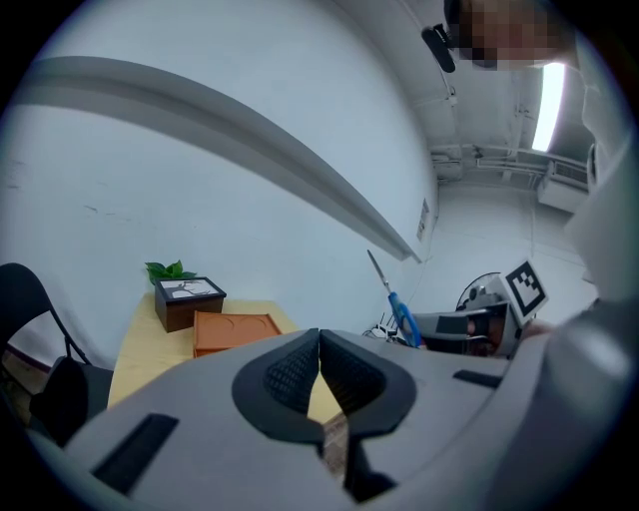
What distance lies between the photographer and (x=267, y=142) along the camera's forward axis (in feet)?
1.868

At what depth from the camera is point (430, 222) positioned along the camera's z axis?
2.165 m

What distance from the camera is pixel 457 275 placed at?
6.271ft

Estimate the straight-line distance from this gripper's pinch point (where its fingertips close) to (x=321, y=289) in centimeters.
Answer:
95.9

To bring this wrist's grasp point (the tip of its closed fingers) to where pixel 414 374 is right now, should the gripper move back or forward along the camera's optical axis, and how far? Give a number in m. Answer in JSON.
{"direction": "back", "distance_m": 0.064}

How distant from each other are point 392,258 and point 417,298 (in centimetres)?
118.2

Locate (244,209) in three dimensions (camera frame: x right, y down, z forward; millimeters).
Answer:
(-339, -205, 610)

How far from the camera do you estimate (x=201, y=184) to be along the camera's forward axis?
18.59 inches

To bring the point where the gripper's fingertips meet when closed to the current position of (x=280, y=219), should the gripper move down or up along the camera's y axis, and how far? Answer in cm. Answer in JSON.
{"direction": "up", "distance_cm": 23.6}

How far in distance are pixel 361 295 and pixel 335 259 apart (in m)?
0.610

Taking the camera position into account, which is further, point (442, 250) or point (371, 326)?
point (442, 250)

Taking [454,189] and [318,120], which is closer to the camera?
[318,120]

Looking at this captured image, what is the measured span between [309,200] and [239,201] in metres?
0.370

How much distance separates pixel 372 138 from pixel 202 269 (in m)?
1.240

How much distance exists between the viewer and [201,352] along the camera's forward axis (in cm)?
26.5

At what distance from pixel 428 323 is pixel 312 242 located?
0.783 metres

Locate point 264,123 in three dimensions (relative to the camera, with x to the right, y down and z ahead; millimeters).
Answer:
(-217, -508, 448)

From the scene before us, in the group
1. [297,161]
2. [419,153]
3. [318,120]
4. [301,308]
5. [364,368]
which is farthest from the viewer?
[419,153]

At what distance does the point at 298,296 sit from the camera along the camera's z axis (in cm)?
92.6

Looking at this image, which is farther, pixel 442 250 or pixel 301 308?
pixel 442 250

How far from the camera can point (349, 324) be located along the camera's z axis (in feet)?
4.763

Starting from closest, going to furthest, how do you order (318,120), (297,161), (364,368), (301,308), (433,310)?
(364,368) → (318,120) → (297,161) → (301,308) → (433,310)

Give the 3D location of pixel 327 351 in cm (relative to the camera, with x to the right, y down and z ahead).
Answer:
(0.5, 6.7, 9.4)

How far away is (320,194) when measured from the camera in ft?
2.773

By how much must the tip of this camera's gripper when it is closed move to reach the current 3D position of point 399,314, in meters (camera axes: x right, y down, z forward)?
(0.094, 0.024, 0.064)

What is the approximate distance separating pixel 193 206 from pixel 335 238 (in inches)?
31.92

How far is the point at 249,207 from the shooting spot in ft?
2.037
